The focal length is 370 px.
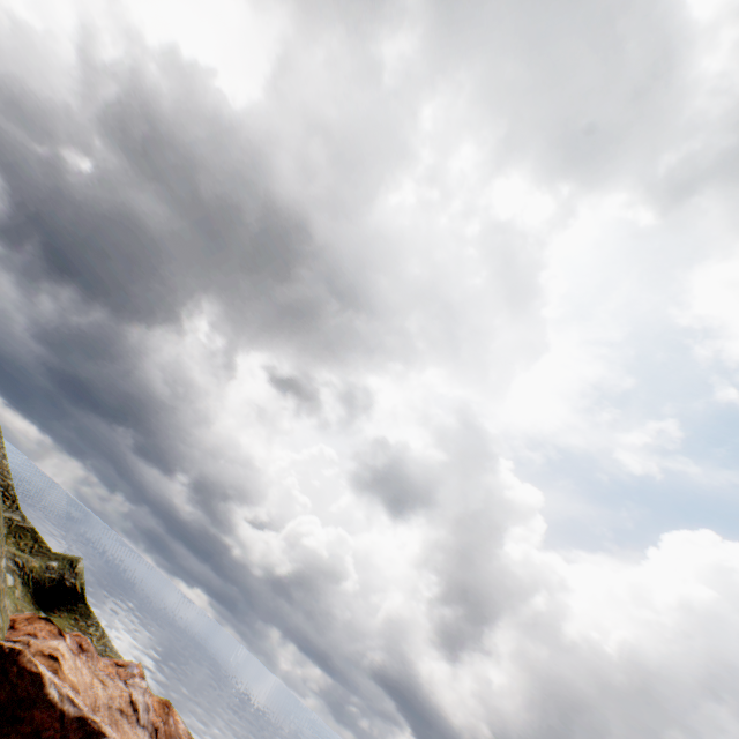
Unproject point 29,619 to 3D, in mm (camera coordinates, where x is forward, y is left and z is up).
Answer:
(26984, 24834, -18257)

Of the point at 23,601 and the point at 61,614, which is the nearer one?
the point at 23,601

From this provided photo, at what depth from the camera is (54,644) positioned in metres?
25.3

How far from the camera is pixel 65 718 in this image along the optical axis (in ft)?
69.6

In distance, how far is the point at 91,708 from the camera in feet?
83.9

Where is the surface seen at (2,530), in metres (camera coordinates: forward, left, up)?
(26.55, 26.34, -11.57)

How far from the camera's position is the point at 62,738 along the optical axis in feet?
67.5

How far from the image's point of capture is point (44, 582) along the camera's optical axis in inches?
1474

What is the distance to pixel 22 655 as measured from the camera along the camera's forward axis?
22.0 meters

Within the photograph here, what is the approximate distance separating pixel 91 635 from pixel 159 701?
31.2 feet

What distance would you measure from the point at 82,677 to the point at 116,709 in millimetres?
4040

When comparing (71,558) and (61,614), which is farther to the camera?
(71,558)

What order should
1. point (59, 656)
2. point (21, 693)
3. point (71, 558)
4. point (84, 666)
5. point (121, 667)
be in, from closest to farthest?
point (21, 693) → point (59, 656) → point (84, 666) → point (121, 667) → point (71, 558)

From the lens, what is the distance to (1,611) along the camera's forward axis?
24.7 m

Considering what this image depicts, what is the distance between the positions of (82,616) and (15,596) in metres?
7.35

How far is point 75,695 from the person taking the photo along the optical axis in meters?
22.6

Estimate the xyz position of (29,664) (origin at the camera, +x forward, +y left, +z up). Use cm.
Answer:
(2188, 2013, -1747)

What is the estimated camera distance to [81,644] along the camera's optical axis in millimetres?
28641

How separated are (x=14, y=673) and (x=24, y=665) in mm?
521

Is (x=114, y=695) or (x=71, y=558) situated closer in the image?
(x=114, y=695)

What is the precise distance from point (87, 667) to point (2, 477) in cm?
3342

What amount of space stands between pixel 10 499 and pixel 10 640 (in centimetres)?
3122

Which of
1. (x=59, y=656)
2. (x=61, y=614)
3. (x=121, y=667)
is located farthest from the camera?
(x=61, y=614)
